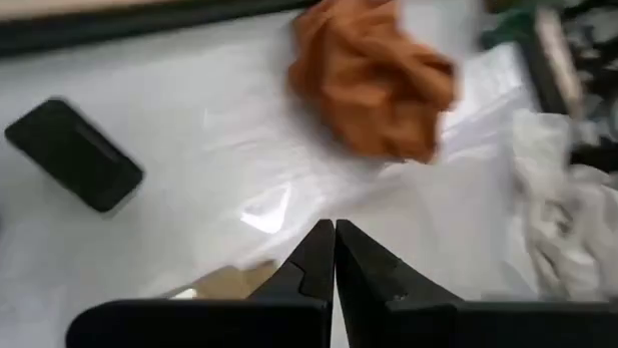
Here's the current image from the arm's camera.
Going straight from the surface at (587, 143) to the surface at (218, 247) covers 67 cm.
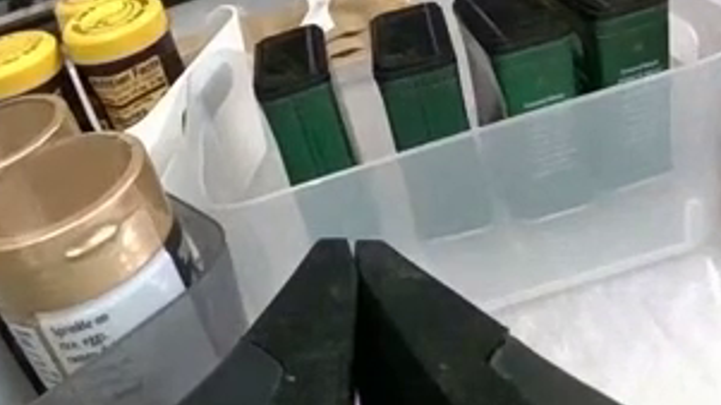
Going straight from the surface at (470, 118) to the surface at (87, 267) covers 18 cm.
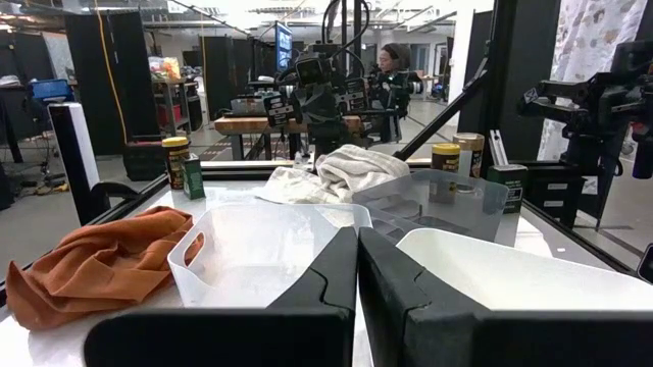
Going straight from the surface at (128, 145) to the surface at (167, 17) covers 181 cm.
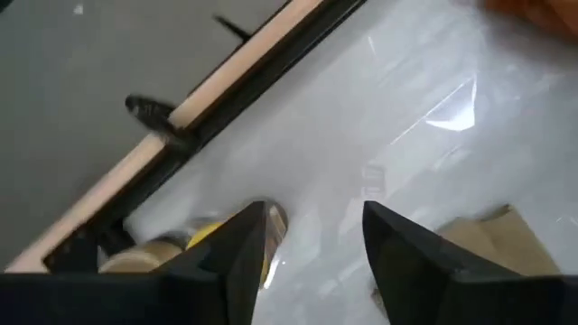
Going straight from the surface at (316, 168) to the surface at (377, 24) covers 14 cm.
